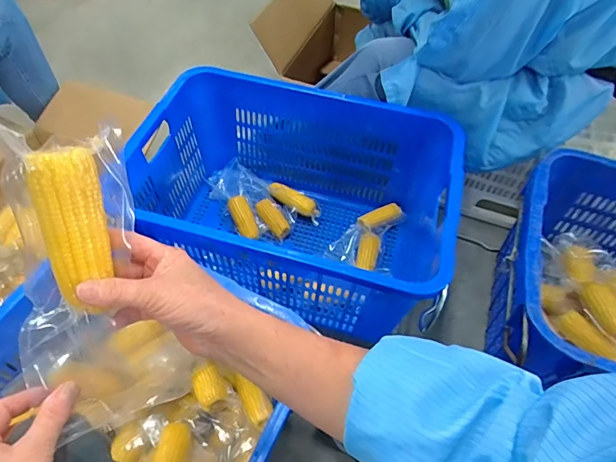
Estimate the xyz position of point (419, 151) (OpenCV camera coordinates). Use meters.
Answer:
(0.238, -0.171, 0.935)

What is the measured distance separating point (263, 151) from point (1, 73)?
57.6 centimetres

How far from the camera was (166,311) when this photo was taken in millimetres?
317

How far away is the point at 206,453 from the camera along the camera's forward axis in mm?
669

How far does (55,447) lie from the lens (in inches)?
12.14

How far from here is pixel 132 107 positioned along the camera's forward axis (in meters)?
1.04

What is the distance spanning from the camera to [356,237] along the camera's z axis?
1.03 meters

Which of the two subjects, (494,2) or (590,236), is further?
(590,236)

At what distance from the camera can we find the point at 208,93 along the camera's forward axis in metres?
0.93

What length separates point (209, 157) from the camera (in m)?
1.06

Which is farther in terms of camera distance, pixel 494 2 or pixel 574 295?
pixel 574 295

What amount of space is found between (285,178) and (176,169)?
28.3cm

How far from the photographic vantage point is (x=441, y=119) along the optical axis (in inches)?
33.33

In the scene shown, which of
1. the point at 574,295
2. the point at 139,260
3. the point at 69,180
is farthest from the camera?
the point at 574,295

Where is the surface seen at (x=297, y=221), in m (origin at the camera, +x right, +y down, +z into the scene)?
(-0.027, -0.024, 1.044)

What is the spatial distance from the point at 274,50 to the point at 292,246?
487 millimetres

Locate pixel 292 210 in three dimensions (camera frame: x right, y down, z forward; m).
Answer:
(-0.040, -0.049, 1.035)

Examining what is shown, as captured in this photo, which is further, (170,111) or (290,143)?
(290,143)

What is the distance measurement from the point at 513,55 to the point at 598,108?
28.3cm

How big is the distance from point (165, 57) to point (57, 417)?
4.665 feet

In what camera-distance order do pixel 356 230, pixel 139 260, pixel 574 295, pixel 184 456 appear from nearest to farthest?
pixel 139 260, pixel 184 456, pixel 574 295, pixel 356 230

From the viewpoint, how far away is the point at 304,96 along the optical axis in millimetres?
906

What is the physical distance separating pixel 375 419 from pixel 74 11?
79.28 inches
